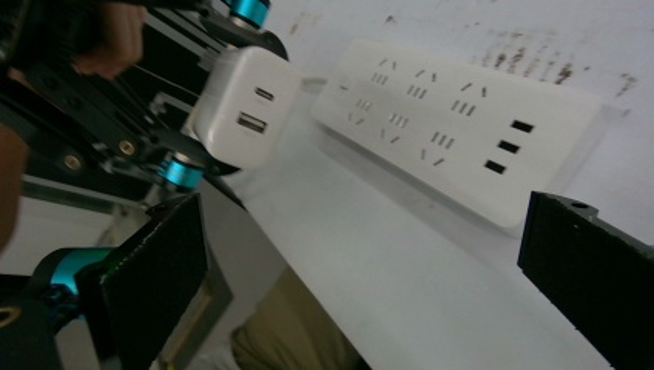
A robot ignoring depth compares the image sizes of the white power strip and the white charger. Would it underestimate or overestimate the true size of the white power strip relative to the white charger?
underestimate
If we keep only the pixel columns to the right of the white power strip's center, is the white charger's center kept?
no
If the gripper were directly over the white power strip but should be over the white charger, which way should it shift to correct the error, left or right?
left
